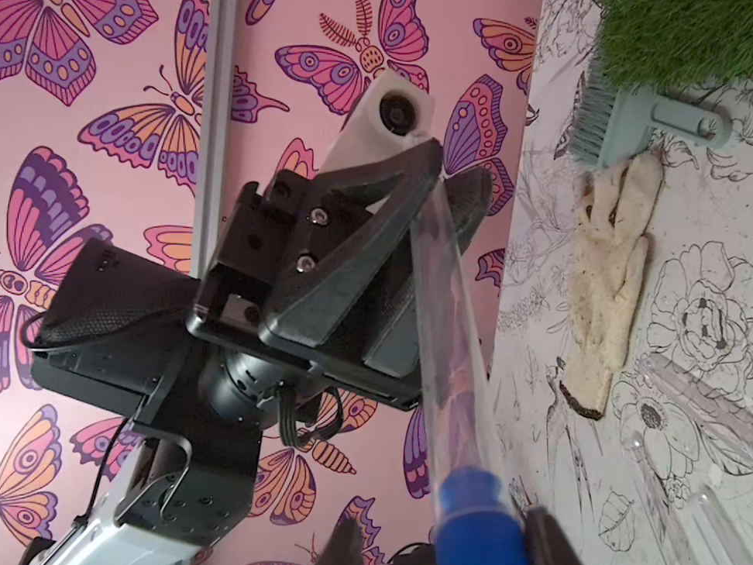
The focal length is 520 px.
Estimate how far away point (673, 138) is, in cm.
39.3
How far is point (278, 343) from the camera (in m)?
0.187
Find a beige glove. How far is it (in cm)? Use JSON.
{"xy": [607, 238], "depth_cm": 44.4}
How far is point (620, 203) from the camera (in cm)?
42.8
